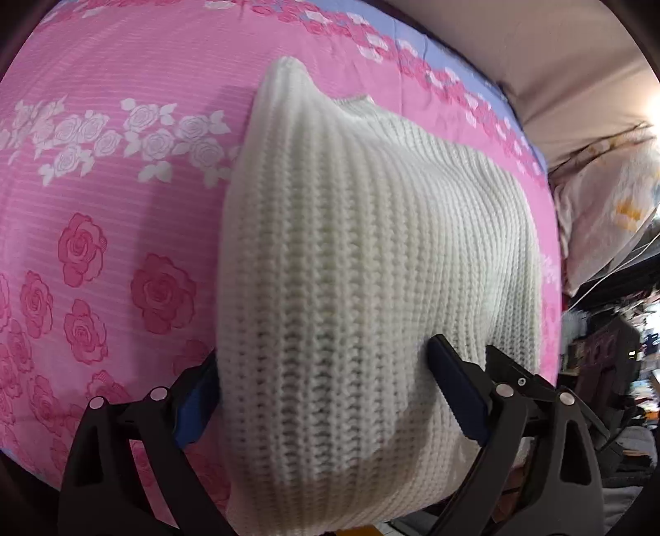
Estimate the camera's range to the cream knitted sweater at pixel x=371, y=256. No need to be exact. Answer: roughly 89 millimeters
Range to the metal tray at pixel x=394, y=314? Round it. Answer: This image doesn't seem to have a metal tray in it.
